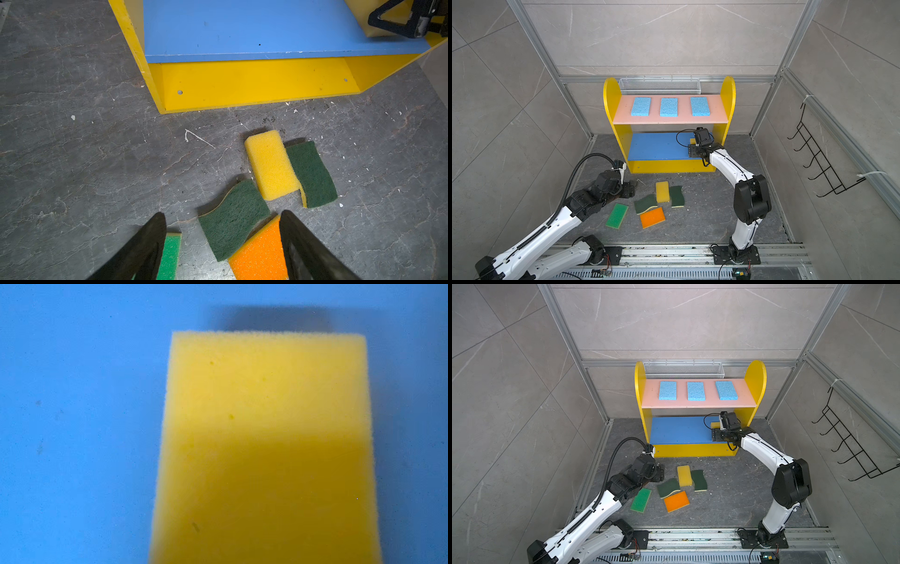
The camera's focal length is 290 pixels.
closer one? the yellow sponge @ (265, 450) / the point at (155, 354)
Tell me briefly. That's the yellow sponge @ (265, 450).
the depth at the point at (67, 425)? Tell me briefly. 13.9 cm, roughly.
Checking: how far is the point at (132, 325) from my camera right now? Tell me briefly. The depth is 14.7 cm.
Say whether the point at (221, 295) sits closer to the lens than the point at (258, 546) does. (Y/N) N
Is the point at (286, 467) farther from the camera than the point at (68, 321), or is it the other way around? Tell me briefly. The farther one is the point at (68, 321).
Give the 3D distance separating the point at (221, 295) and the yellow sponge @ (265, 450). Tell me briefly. roughly 8.8 cm
